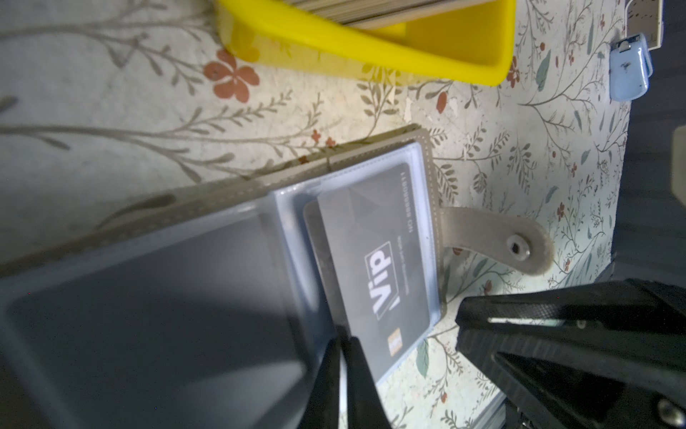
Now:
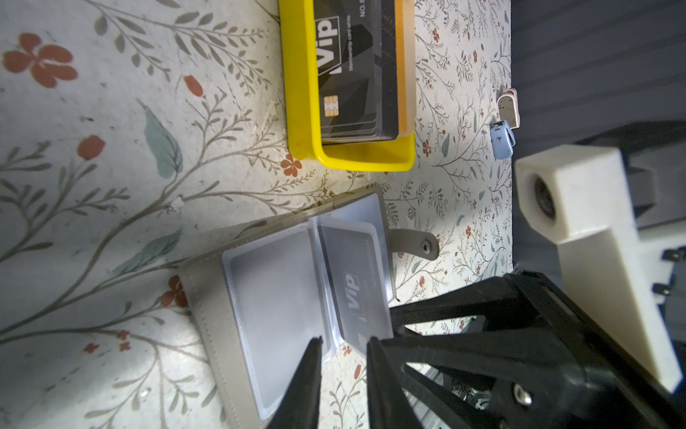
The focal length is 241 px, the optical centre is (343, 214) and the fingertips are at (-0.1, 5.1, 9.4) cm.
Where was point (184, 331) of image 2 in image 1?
out of view
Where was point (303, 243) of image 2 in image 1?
[253, 244]
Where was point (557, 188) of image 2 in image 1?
out of view
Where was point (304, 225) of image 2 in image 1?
[253, 205]
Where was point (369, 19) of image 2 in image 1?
out of view
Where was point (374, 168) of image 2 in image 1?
[424, 68]
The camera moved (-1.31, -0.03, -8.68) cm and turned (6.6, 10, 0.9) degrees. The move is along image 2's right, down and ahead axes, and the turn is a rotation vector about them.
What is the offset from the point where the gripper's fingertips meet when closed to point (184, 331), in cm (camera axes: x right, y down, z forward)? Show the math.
Same point in image 1: out of view, so can't triangulate
Estimated depth ~ 11.9 cm
Right of the camera ~ -7.9 cm
Down from the camera ~ 5.4 cm
Offset = (right, down, depth) - fingertips = (-7.9, 5.4, 11.9) - (-0.1, 5.1, 9.4) = (-7.8, 0.3, 2.5) cm
Between the fingers? no
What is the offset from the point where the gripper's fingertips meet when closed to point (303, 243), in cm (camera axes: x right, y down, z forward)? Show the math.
Same point in image 1: (253, 244)
Lens distortion: small
Without the rotation = (253, 244) rotated by (-6.6, -10, -0.9) degrees = (199, 279)
Disparity in x = 199 - 303 = -104 px
Pixels from centre = 199 - 343 = -144 px
Depth = (focal length * move right - pixels from centre * move ahead) / disparity = (241 * (-1.31) - (-144) * (-8.68)) / (-104) = (-315.71 - 1249.92) / (-104) = -1565.63 / (-104) = 15.1 cm
Right of the camera = (x - centre x) * depth / focal length = (303 - 343) * 15.1 / 241 = -2.5 cm
Down from the camera = (y - centre y) * depth / focal length = (243 - 214) * 15.1 / 241 = 1.8 cm
Offset = (right, down, depth) - fingertips = (-2.5, 1.8, 15.1) - (-0.1, 5.1, 9.4) = (-2.4, -3.3, 5.7) cm
Between the fingers? no
